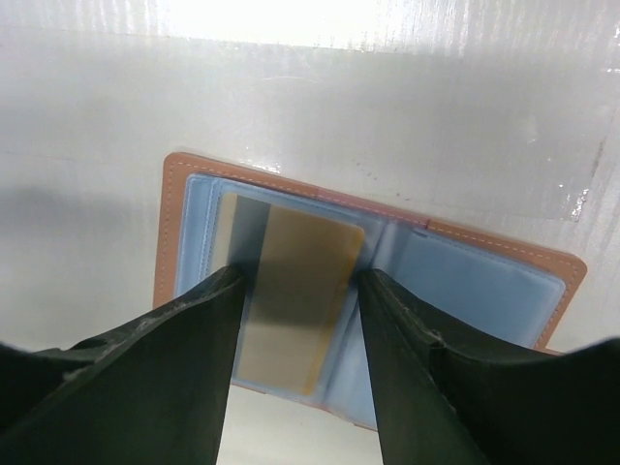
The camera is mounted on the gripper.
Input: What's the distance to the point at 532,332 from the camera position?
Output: Approx. 14.8 cm.
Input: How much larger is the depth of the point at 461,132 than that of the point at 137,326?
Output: Approx. 4.3 cm.
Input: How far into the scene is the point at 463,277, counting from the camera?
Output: Approx. 14.3 cm.
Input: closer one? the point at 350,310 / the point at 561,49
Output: The point at 561,49.
